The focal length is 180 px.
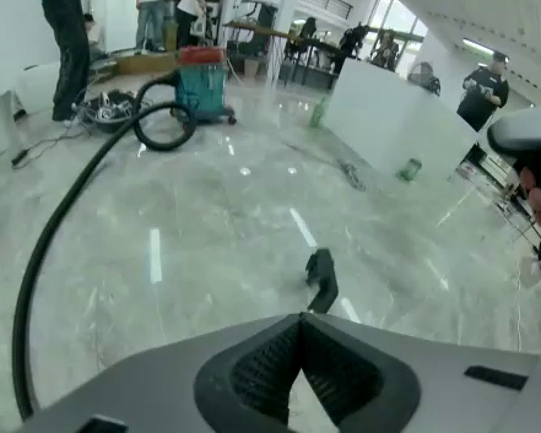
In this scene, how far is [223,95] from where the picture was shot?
989 millimetres

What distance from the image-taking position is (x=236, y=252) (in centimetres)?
51.4

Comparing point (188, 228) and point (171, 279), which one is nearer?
point (171, 279)

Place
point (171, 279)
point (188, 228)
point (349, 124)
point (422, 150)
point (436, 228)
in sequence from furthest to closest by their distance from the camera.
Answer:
1. point (349, 124)
2. point (422, 150)
3. point (436, 228)
4. point (188, 228)
5. point (171, 279)

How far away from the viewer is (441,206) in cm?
95.8

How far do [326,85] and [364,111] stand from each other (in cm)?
288.4

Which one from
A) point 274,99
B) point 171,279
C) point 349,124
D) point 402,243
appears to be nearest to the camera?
point 171,279

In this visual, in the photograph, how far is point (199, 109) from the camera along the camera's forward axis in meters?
0.948

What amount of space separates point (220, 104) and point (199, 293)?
1.027 meters

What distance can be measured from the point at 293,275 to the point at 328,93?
3.534m

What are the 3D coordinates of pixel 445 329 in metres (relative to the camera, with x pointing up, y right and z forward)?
(-0.386, 0.582, 0.396)

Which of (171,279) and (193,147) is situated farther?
(193,147)

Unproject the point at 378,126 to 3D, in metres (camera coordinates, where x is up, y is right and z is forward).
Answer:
(0.572, 0.655, 0.974)

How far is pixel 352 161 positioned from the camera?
1067mm

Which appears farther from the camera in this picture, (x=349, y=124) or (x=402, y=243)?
(x=349, y=124)

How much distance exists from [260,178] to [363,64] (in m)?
1.100

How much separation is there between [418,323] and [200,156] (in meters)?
1.052

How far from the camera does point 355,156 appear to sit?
44.41 inches

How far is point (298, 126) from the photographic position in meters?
1.282

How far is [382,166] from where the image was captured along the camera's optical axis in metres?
1.022

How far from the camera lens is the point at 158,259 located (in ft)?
1.505

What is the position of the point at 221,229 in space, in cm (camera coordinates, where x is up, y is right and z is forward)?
(-4.0, -14.8, 55.6)

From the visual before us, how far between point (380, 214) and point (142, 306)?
0.912 metres
